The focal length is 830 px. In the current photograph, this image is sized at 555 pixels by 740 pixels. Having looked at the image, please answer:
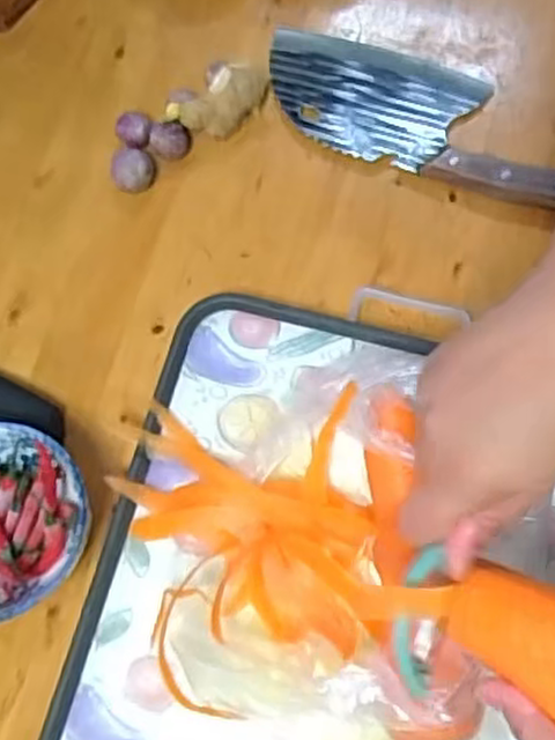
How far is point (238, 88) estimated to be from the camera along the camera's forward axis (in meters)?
0.56

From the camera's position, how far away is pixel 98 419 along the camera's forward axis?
1.836ft

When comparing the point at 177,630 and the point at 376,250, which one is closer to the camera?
the point at 177,630

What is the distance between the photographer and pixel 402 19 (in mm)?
593

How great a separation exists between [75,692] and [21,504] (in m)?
0.11

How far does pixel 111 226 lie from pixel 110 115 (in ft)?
0.29

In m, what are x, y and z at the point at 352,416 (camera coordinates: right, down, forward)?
(0.044, 0.026, 0.479)

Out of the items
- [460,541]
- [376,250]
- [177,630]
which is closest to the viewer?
[460,541]

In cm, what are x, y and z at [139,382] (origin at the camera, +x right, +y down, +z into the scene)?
(-8.9, 0.7, 56.4)

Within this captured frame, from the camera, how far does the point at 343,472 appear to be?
51.5cm

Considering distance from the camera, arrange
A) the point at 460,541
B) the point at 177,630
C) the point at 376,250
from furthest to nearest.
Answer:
1. the point at 376,250
2. the point at 177,630
3. the point at 460,541

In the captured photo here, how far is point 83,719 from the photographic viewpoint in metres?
0.51

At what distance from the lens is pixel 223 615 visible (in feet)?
1.63

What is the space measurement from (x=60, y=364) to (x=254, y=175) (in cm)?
18.4

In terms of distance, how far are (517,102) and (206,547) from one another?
14.52 inches

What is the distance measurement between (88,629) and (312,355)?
0.692 ft

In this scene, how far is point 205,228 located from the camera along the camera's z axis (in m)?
0.58

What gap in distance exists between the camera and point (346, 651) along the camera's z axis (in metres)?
0.48

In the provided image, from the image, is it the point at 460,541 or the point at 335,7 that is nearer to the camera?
the point at 460,541

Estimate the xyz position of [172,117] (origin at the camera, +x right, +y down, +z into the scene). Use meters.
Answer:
(-0.070, -0.174, 0.569)

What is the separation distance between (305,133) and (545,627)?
37.4 cm

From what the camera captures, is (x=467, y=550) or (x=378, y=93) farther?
(x=378, y=93)

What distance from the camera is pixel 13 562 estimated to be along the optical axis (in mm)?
517
